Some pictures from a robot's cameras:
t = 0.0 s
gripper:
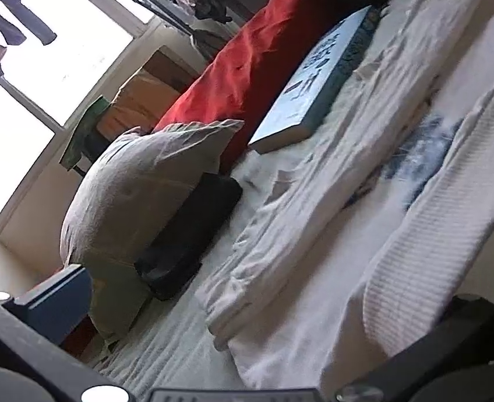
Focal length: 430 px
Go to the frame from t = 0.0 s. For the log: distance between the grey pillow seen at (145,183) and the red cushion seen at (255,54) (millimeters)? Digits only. 372
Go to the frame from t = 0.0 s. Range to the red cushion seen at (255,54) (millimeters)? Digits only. 892
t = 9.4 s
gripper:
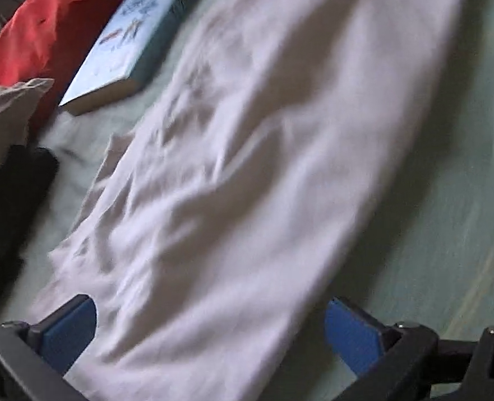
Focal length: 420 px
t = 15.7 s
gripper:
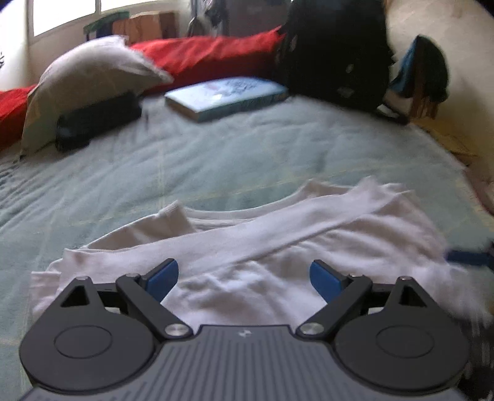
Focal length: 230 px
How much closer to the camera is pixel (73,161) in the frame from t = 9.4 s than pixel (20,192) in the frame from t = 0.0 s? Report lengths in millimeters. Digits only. 2005
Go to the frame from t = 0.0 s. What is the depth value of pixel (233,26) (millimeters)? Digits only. 2027
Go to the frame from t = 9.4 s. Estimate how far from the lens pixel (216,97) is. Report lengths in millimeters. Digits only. 299
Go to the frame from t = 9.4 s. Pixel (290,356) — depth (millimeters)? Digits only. 165
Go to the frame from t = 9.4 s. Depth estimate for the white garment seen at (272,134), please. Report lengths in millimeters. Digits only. 242
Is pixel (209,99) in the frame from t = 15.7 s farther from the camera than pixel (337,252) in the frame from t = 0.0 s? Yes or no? yes
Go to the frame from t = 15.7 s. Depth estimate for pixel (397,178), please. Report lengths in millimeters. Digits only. 309
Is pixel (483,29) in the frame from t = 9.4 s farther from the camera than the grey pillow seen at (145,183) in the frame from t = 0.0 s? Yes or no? no
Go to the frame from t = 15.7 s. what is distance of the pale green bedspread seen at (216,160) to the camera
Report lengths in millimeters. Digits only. 307
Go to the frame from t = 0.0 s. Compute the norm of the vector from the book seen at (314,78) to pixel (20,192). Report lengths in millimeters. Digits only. 2373
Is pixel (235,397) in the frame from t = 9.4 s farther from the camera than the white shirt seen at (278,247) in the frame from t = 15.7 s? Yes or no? no
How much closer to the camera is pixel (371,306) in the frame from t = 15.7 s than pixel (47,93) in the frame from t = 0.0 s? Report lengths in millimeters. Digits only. 2350
